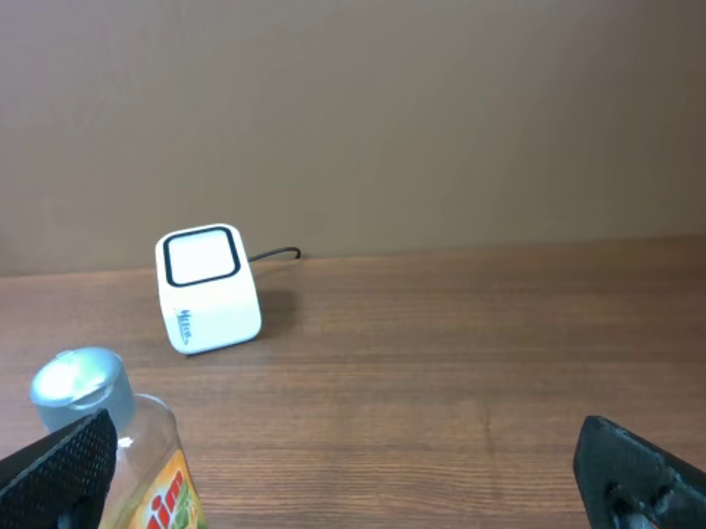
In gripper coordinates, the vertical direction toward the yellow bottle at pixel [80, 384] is down.
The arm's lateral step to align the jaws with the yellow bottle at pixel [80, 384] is 9.4 cm to the left.
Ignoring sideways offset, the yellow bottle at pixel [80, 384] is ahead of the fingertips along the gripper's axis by 6.2 cm.
